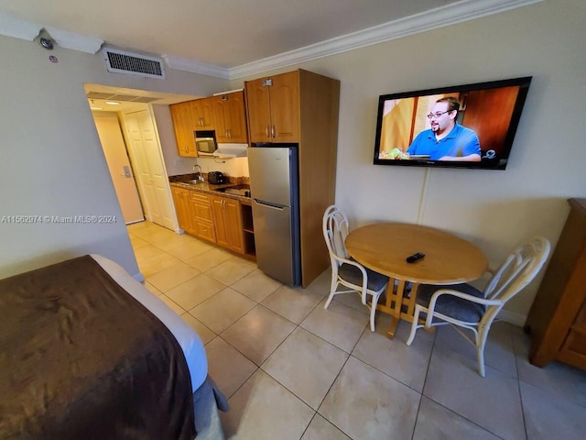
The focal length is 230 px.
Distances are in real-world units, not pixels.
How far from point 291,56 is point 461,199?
7.63ft

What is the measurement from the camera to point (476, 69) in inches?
67.9

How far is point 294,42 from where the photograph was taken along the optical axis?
2.30m

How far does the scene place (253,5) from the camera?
1632 millimetres

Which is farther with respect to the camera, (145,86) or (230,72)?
(230,72)

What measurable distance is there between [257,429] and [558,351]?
204 centimetres

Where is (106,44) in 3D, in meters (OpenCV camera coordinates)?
(-1.84, -1.73, 2.22)

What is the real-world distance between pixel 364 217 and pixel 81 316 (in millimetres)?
2444

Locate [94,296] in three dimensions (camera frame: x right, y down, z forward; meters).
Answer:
(-1.22, 0.47, 1.38)

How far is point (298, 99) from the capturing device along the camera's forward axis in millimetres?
1944

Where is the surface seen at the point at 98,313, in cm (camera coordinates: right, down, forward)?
(-107, 51, 123)

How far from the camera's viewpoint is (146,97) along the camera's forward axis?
2.95 meters

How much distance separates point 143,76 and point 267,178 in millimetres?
1869

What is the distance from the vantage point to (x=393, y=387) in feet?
4.97

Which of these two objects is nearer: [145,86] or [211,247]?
[145,86]

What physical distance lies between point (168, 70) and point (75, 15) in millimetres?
1081

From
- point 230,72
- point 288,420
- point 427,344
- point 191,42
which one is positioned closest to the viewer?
point 288,420

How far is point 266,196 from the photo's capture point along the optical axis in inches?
94.3

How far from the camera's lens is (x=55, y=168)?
2027 millimetres

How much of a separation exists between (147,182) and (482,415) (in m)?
5.23

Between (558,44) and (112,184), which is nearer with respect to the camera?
(558,44)

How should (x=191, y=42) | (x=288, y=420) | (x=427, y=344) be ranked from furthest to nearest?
(x=191, y=42), (x=427, y=344), (x=288, y=420)

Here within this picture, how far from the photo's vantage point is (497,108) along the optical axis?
162cm
